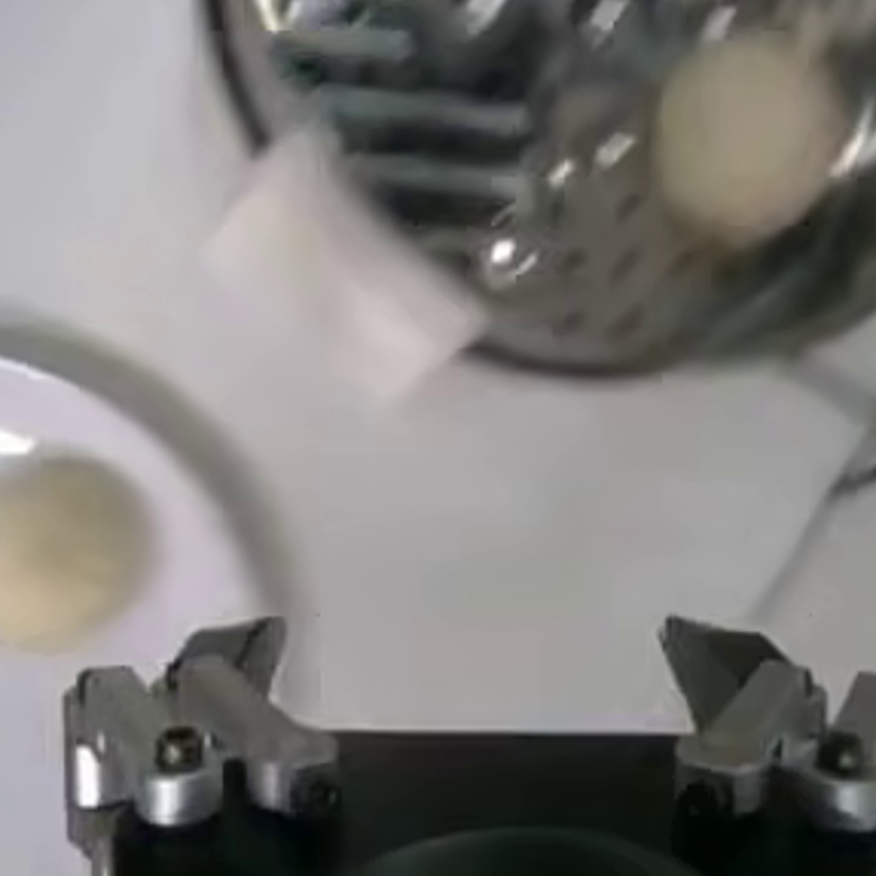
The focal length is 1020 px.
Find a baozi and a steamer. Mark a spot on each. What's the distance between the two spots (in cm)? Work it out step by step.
Baozi: pixel (755, 132), depth ≈ 37.2 cm
Steamer: pixel (419, 114), depth ≈ 36.8 cm
Gap across the image ≈ 12.4 cm
Depth gap = 37.2 − 36.8 = 0.4 cm
Total distance = √(gap across the image² + depth gap²) = √(12.4² + 0.4²) = 12.4 cm
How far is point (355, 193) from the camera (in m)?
0.31
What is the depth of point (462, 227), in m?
0.37
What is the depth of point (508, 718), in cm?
52.7
